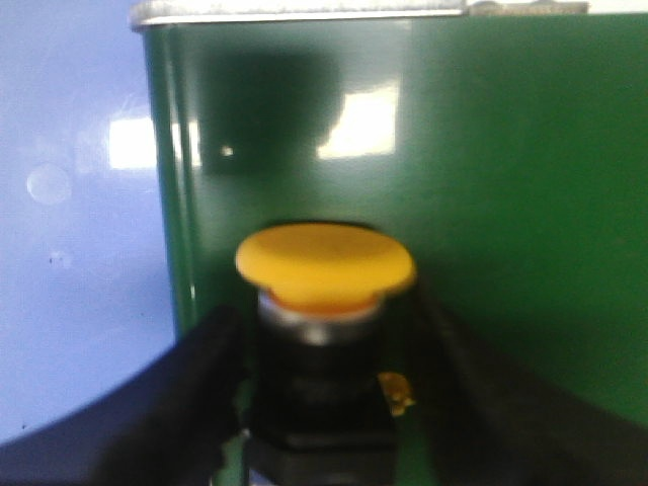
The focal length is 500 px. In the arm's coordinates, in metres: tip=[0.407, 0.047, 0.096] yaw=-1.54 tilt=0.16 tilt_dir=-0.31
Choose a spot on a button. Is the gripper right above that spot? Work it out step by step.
Button: pixel (324, 265)
Going straight down, the gripper lands at: (322, 364)
Error right in the image ≈ -0.001 m
Error up in the image ≈ 0.027 m
Image right, in the arm's axes = (cos(yaw), sin(yaw)) = (cos(-1.54), sin(-1.54)) = (0.031, -1.000)
Image up, in the arm's axes = (-sin(yaw), cos(yaw)) = (1.000, 0.031)
Move = error right × image right + error up × image up = -0.001 × (0.031, -1.000) + 0.027 × (1.000, 0.031) = (0.027, 0.002) m
Target = tip + move = (0.407, 0.047) + (0.027, 0.002) = (0.434, 0.049) m
Length of the move = √(0.027² + 0.002²) = 0.027 m
Lined up (within 0.02 m)? 0.027 ≥ 0.02, so no
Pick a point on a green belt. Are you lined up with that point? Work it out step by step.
Green belt: pixel (486, 201)
Going straight down, the gripper lands at: (322, 364)
Error right in the image ≈ 0.039 m
Error up in the image ≈ 0.039 m
Image right, in the arm's axes = (cos(yaw), sin(yaw)) = (cos(-1.54), sin(-1.54)) = (0.031, -1.000)
Image up, in the arm's axes = (-sin(yaw), cos(yaw)) = (1.000, 0.031)
Move = error right × image right + error up × image up = 0.039 × (0.031, -1.000) + 0.039 × (1.000, 0.031) = (0.040, -0.038) m
Target = tip + move = (0.407, 0.047) + (0.040, -0.038) = (0.447, 0.009) m
Length of the move = √(0.040² + (-0.038)²) = 0.055 m
Lined up (within 0.02 m)? 0.055 ≥ 0.02, so no
